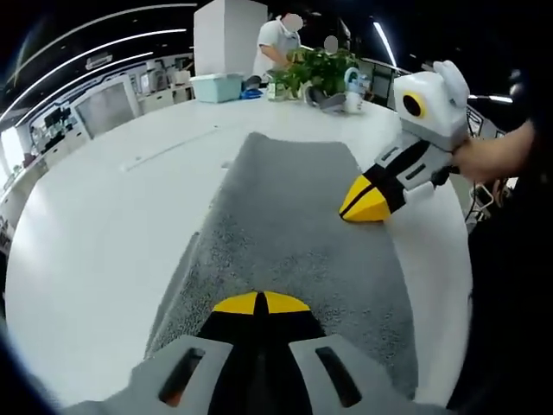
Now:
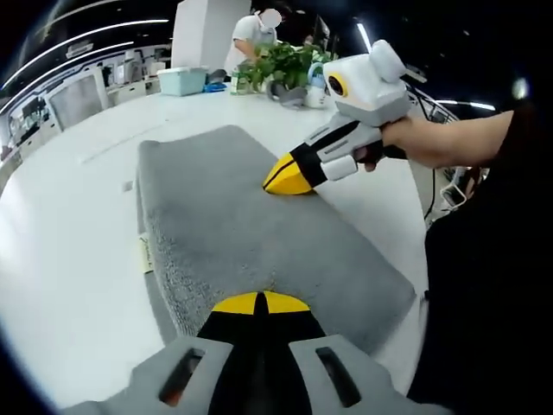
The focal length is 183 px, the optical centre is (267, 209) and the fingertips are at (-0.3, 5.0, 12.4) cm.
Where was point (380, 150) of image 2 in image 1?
[447, 170]
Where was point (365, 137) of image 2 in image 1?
[440, 162]
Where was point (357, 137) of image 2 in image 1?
[433, 162]
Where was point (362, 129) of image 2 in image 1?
[436, 152]
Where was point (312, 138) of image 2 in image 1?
[384, 159]
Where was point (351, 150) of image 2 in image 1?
[430, 175]
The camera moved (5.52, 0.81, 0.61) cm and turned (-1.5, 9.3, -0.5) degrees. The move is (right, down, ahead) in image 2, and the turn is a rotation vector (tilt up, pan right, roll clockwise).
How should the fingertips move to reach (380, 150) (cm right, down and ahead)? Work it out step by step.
Match in image 1: (447, 170)
Lens distortion: too large to triangulate
Depth ≈ 15.0 cm
Right of the camera ≈ 11.3 cm
Down from the camera ≈ -5.9 cm
From the fingertips = (right, down, depth) - fingertips = (11.3, -5.9, 15.0) - (-0.3, 5.0, 12.4) = (11.6, -10.9, 2.6) cm
Between the fingers? no
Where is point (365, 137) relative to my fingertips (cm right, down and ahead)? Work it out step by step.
Match in image 1: (440, 162)
Lens distortion: too large to triangulate
Depth ≈ 14.0 cm
Right of the camera ≈ 8.9 cm
Down from the camera ≈ -6.5 cm
From the fingertips = (right, down, depth) - fingertips = (8.9, -6.5, 14.0) - (-0.3, 5.0, 12.4) = (9.2, -11.5, 1.6) cm
Between the fingers? no
